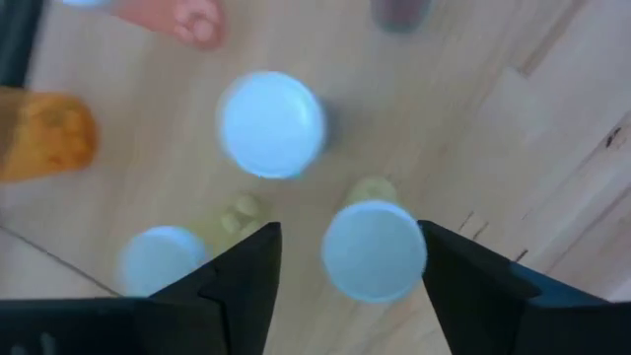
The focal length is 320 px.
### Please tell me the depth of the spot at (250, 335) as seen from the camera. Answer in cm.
Somewhere near 7.4 cm.

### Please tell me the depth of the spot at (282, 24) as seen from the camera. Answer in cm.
Somewhere near 13.4 cm.

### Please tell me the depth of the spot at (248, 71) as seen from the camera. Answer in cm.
Somewhere near 14.0 cm.

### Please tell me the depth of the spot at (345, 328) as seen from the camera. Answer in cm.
Somewhere near 20.5 cm.

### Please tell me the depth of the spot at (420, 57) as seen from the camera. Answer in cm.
Somewhere near 12.8 cm.

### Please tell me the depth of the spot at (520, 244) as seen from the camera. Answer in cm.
Somewhere near 17.7 cm.

